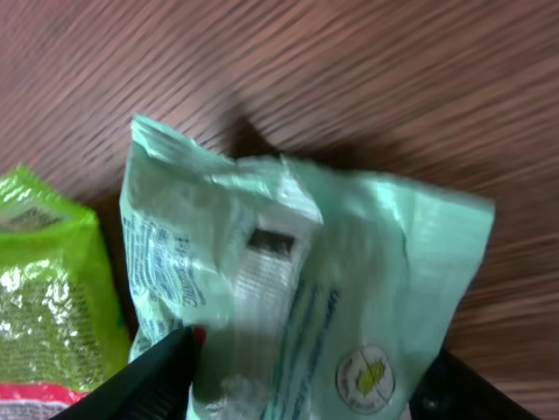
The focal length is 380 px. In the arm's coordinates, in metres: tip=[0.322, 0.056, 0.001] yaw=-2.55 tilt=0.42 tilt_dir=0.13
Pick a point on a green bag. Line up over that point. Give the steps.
Green bag: at (29, 336)
Where the gripper would land: (298, 347)
Error right in the picture ≈ -0.098 m
Error up in the picture ≈ -0.019 m, after correcting for the viewing angle (in raw pixels, the point is above the landing spot)
Picture right, in the arm's axes = (cos(yaw), sin(yaw)) = (cos(-2.55), sin(-2.55)) = (-0.830, -0.558)
Picture up, in the arm's axes = (-sin(yaw), cos(yaw)) = (0.558, -0.830)
Move = error right * picture right + error up * picture up = -0.098 * (-0.830, -0.558) + (-0.019) * (0.558, -0.830) = (0.071, 0.070) m
New position = tip + move = (0.322, 0.056) + (0.071, 0.070) = (0.393, 0.126) m
Distance to move = sqrt(0.071^2 + 0.070^2) = 0.100 m
Lined up to begin with (within 0.02 m)? 0.100 >= 0.02, so no
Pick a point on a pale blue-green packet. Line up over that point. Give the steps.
Pale blue-green packet: at (298, 256)
Where the gripper would land: (298, 347)
Error right in the picture ≈ 0.005 m
Error up in the picture ≈ 0.028 m
Picture right, in the arm's axes = (cos(yaw), sin(yaw)) = (cos(-2.55), sin(-2.55)) = (-0.830, -0.558)
Picture up, in the arm's axes = (-sin(yaw), cos(yaw)) = (0.558, -0.830)
Move = error right * picture right + error up * picture up = 0.005 * (-0.830, -0.558) + 0.028 * (0.558, -0.830) = (0.011, -0.026) m
New position = tip + move = (0.322, 0.056) + (0.011, -0.026) = (0.333, 0.030) m
Distance to move = sqrt(0.011^2 + (-0.026)^2) = 0.028 m
Lined up to begin with (within 0.02 m)? 0.028 >= 0.02, so no
